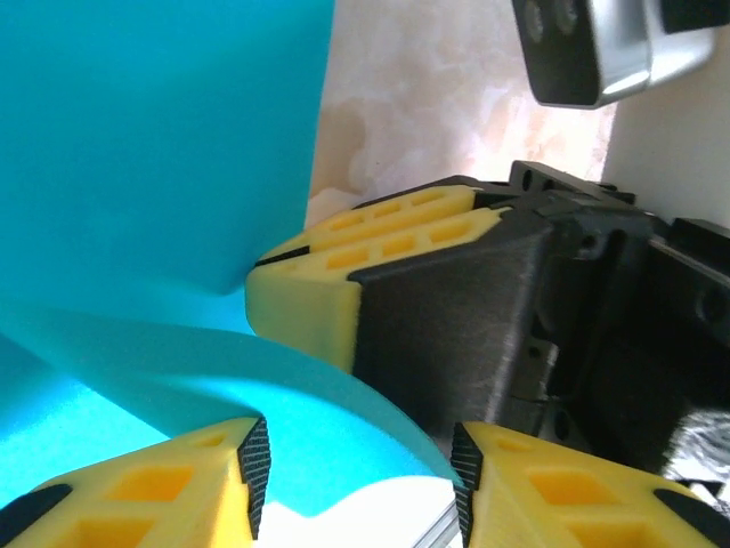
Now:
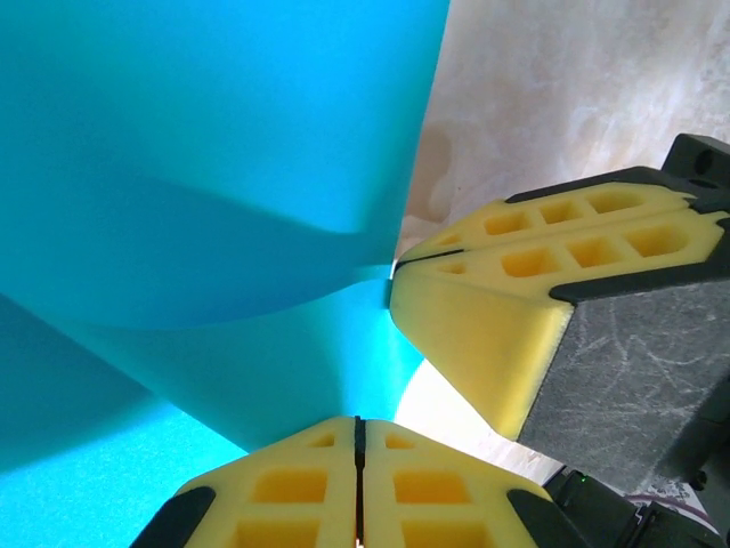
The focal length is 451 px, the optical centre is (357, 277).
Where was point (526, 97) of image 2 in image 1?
[435, 78]
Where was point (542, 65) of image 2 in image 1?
[448, 49]
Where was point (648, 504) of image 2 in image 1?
hidden
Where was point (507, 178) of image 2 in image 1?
[423, 154]
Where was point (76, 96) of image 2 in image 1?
out of view
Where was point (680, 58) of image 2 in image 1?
hidden
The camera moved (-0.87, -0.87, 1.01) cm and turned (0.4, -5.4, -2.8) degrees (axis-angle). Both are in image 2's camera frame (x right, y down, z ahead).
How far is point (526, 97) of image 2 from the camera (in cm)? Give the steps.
In image 1: (435, 78)
Lens distortion: small
Without the rotation = (435, 78) rotated by (-0.4, 5.4, 2.8) degrees = (489, 83)
Shift in x = 489 - 526 = -37 px
Pixels from centre = 489 - 357 = 132 px
Depth = (focal length * move right - pixels from centre * move ahead) / shift = (451 * (-0.87) - 132 * 1.01) / (-37) = (-392.37 - 133.32) / (-37) = -525.69 / (-37) = 14.2 cm
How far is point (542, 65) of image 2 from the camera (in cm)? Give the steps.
In image 1: (448, 49)
Lens distortion: small
Without the rotation = (448, 49) rotated by (-0.4, 5.4, 2.8) degrees = (504, 53)
Shift in x = 504 - 542 = -38 px
Pixels from centre = 504 - 357 = 147 px
Depth = (focal length * move right - pixels from centre * move ahead) / shift = (451 * (-0.87) - 147 * 1.01) / (-38) = (-392.37 - 148.47) / (-38) = -540.84 / (-38) = 14.2 cm
